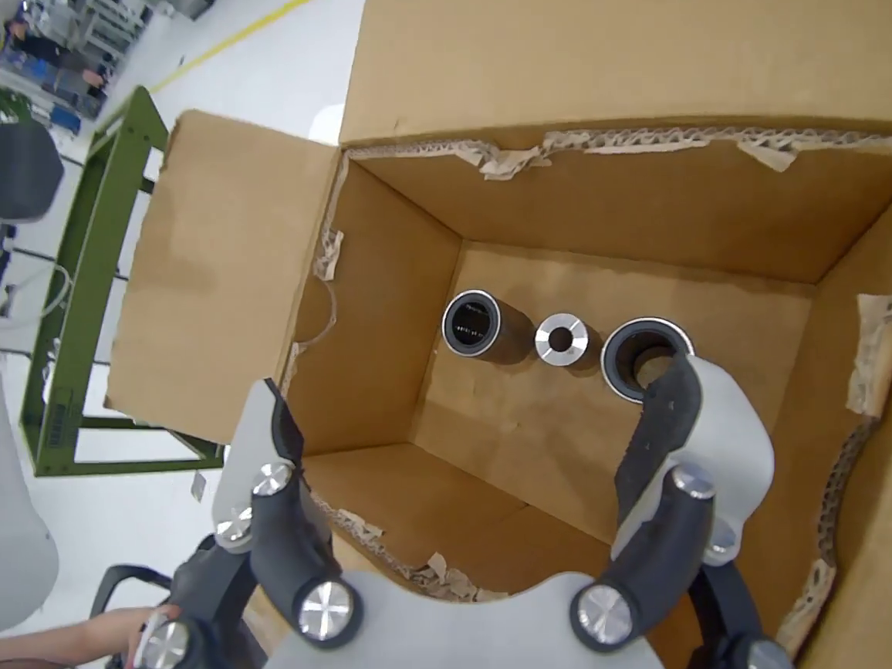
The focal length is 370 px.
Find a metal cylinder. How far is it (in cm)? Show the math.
Pixel: (495, 343)
Edge pixels: (482, 358), (494, 298)
Apparent size = √((494 - 482)² + (358 - 298)²) = 61 px
True size ≈ 4.5 cm
Depth = focal length · true size / apparent size = 370 · 4.5 / 61 = 27.3 cm
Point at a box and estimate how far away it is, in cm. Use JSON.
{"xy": [752, 182], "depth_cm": 14.6}
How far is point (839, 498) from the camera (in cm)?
11.3
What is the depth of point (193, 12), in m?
2.76
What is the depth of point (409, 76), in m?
0.21
